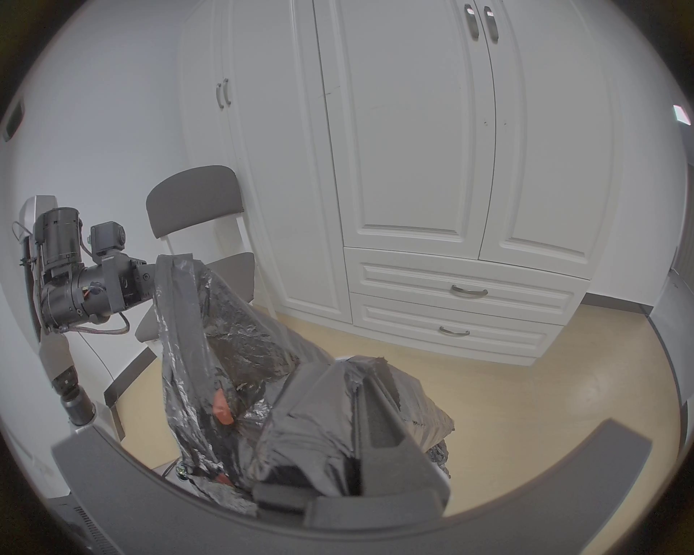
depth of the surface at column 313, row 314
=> 88.2cm
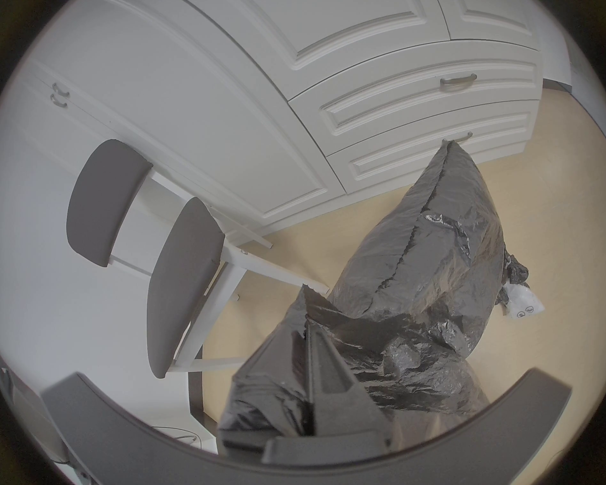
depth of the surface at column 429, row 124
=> 31.1cm
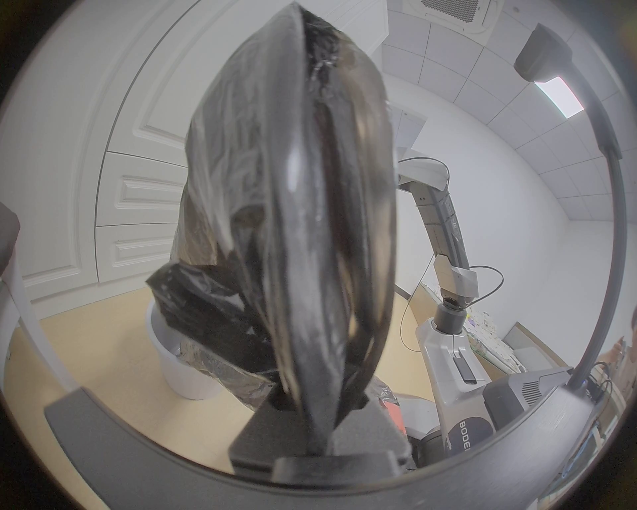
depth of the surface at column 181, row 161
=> 36.7cm
